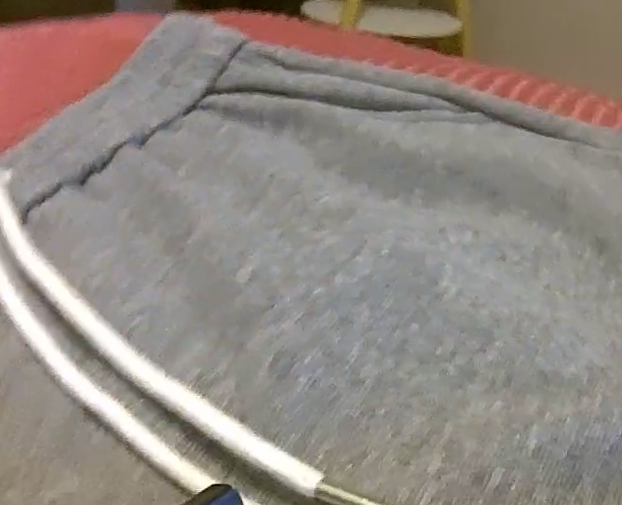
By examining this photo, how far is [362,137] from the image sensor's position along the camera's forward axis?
26.3 cm

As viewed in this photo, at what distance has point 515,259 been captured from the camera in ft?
0.681

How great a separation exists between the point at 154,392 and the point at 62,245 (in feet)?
0.246

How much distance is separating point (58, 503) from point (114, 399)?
2.9 centimetres

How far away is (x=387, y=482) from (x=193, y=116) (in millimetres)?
194

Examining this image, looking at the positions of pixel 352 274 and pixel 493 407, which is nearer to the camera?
pixel 493 407

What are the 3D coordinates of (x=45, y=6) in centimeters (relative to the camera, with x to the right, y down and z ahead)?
(-121.8, -109.2, 282.1)

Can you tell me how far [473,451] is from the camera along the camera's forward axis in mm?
148

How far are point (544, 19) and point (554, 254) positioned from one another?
1732 mm

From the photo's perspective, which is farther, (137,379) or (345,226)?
(345,226)

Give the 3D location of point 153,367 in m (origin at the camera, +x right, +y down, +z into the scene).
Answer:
(-0.038, 0.026, 0.162)

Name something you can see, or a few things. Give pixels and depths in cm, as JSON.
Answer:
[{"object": "white drawstring", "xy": [165, 384], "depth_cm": 15.8}, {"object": "grey pants", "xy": [508, 308], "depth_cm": 18.7}]

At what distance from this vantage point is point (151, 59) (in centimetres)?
31.7

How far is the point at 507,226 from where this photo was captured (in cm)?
22.3

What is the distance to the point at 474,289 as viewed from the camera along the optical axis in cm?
19.2

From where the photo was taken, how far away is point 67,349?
6.93 inches

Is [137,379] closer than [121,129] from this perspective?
Yes

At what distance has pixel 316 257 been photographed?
204mm
